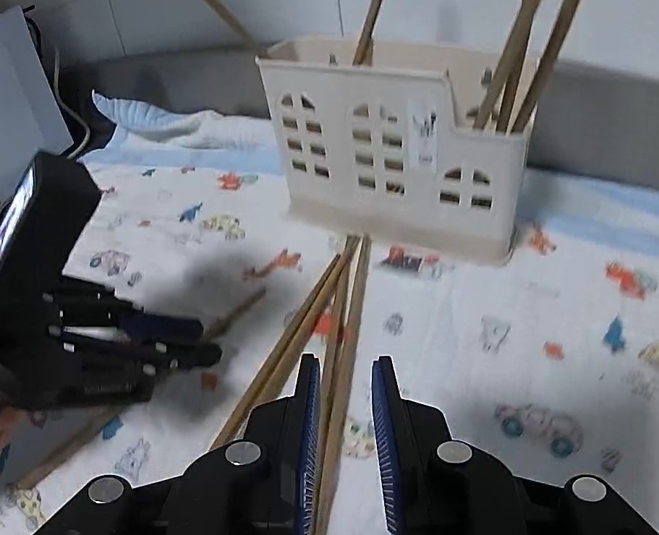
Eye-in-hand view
the spot at 468,460 vs the spot at 155,50 farther: the spot at 155,50
the spot at 173,294 distance from lens: 34.0 centimetres
the spot at 609,241 camera distance: 31.5 centimetres
the spot at 570,449 distance from viewpoint: 21.0 centimetres
